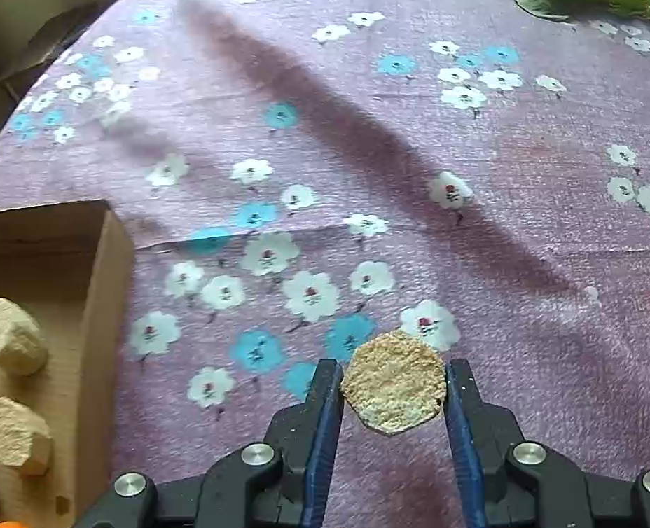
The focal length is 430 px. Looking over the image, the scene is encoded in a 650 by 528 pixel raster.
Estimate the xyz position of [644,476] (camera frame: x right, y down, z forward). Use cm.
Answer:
(5.8, 4.1, 5.7)

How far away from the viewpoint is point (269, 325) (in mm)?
190

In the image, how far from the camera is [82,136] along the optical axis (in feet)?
0.915

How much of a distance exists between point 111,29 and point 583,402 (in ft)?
1.590

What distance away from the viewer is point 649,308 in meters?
0.161

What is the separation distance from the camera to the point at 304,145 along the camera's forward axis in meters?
0.239

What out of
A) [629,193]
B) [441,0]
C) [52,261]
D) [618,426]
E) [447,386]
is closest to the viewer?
[447,386]

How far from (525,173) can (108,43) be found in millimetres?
382

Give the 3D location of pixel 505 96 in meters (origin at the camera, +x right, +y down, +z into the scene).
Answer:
(0.111, -0.107, 0.239)

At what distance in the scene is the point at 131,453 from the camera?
0.551 feet

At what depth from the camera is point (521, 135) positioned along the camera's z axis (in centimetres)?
22.0

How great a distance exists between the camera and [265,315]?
193mm

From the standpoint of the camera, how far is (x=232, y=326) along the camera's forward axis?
19.1 cm

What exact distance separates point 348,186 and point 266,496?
0.171 meters

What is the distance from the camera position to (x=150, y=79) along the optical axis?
0.299 m

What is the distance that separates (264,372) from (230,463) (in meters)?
0.100

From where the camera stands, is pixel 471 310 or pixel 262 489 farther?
pixel 471 310

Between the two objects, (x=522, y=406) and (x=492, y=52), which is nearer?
(x=522, y=406)

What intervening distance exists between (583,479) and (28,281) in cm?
27.3

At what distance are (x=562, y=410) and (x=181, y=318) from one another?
175 mm

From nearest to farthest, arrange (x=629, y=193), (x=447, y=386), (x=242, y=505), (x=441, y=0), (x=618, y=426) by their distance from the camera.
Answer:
(x=242, y=505) → (x=447, y=386) → (x=618, y=426) → (x=629, y=193) → (x=441, y=0)

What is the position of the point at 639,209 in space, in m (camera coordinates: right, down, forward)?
(0.168, -0.030, 0.186)
